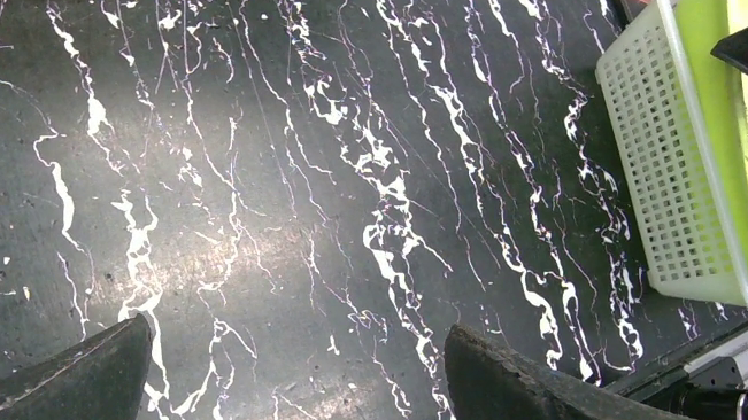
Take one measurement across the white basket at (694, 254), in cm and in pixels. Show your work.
Real size ≈ 29.3 cm
Edge pixels: (627, 26), (725, 301)
Size in pixels = √((725 − 627)² + (301 − 26)²) = 292 px
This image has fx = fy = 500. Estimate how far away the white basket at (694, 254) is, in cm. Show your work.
Depth = focal length × real size / size in pixels = 500 × 29.3 / 292 = 50.2 cm
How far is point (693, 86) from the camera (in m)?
0.45
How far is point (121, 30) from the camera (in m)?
0.37
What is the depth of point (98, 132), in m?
0.35
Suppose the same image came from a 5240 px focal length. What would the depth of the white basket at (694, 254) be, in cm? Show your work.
Depth = focal length × real size / size in pixels = 5240 × 29.3 / 292 = 525.8 cm
